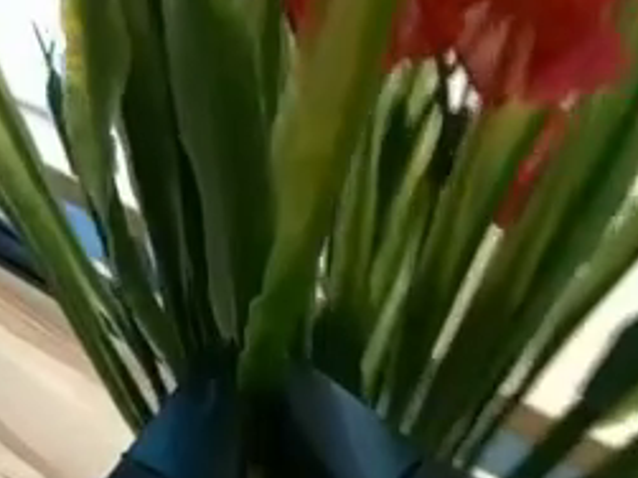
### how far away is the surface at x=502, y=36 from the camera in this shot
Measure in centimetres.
10.8 centimetres

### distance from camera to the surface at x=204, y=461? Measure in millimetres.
72 millimetres

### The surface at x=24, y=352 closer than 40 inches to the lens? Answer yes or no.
Yes

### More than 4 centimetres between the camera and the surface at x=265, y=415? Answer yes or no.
Yes

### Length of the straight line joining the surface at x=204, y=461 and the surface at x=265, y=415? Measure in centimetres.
1.7 centimetres

